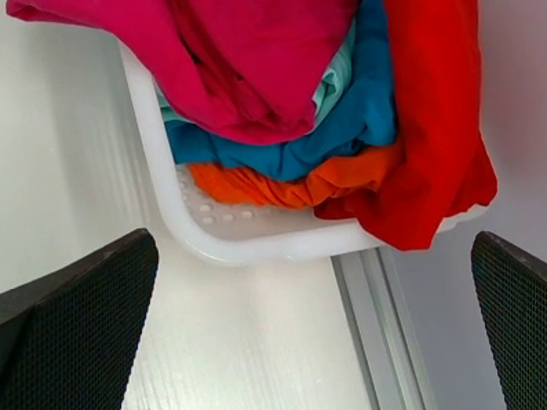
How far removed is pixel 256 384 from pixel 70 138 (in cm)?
20.8

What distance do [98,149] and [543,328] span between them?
12.95 inches

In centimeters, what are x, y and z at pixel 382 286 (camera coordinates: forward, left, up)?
(46.1, -9.4, -7.0)

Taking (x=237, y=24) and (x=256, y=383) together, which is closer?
(x=237, y=24)

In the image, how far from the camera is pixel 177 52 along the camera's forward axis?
0.959ft

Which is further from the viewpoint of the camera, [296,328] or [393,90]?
[296,328]

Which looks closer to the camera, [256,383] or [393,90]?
[393,90]

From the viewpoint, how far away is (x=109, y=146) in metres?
0.380

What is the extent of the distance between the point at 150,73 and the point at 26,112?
0.120 meters

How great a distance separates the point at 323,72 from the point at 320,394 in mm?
227

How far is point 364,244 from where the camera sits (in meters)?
0.323

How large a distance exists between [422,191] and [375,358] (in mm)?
185

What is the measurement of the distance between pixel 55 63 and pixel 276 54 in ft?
0.534

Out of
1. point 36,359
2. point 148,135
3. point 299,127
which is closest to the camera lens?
point 36,359

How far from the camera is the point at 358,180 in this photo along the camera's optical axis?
0.334 metres

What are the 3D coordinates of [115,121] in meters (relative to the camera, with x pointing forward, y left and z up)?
(0.388, 0.111, 0.059)

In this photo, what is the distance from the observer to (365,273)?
464 mm

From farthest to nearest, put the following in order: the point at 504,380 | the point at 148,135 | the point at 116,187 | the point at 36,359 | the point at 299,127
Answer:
the point at 116,187, the point at 299,127, the point at 148,135, the point at 504,380, the point at 36,359

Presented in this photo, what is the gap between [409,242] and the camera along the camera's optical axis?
305 millimetres

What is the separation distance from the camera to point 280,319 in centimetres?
39.6

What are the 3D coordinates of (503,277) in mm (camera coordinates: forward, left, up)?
(126, -55, -17)

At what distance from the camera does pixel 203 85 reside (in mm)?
306

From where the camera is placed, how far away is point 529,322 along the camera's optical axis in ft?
0.359
